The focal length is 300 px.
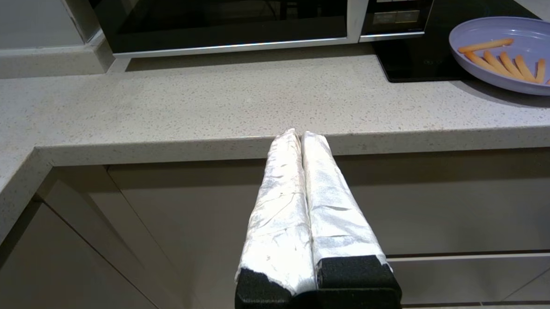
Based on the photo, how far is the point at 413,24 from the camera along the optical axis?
45.4 centimetres

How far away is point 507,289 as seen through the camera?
798 mm

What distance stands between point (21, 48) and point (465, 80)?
2.241 feet

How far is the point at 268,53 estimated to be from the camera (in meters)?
0.50

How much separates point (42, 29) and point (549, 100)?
28.79 inches

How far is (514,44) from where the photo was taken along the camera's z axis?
1.553 feet

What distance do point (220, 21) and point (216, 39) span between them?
2.9cm

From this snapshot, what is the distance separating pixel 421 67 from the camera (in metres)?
0.45

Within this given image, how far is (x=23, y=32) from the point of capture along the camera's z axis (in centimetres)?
46.7

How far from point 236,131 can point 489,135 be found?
1.041 ft

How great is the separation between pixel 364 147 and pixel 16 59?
1.808ft

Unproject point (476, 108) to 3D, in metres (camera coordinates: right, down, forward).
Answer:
(0.257, -0.059, 0.392)

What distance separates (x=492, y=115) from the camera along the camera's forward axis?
38.3cm

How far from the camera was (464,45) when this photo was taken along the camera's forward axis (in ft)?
1.54

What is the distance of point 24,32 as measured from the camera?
0.47 meters

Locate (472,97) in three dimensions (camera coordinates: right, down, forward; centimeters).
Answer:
(26.0, -7.6, 40.5)

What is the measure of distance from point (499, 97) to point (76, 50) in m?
0.62

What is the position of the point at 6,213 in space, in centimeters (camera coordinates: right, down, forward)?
(-30.2, 6.6, 33.4)
